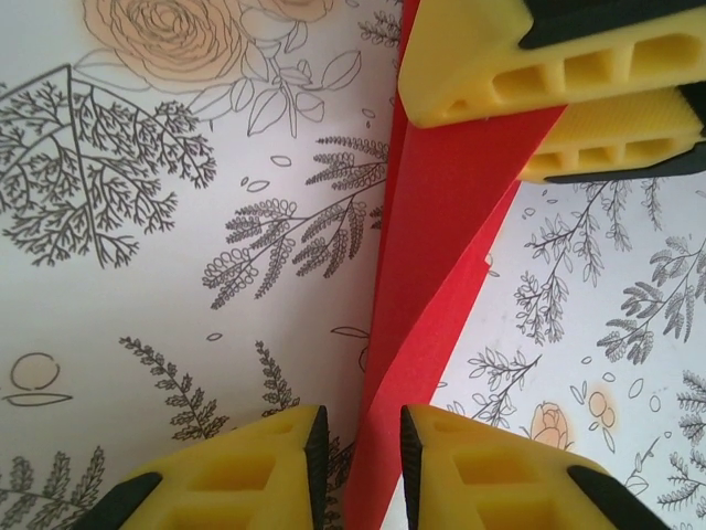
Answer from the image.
- depth at the surface at x=129, y=177: 9.8 centimetres.
- the surface at x=168, y=315 depth from viewpoint: 9.4 centimetres.
- the surface at x=181, y=175 depth from viewpoint: 10.3 centimetres.
- measured distance the surface at x=168, y=315 to the surface at x=266, y=204: 3.6 centimetres.
- farther from lens, the surface at x=266, y=204 or the surface at x=470, y=44: The surface at x=266, y=204.
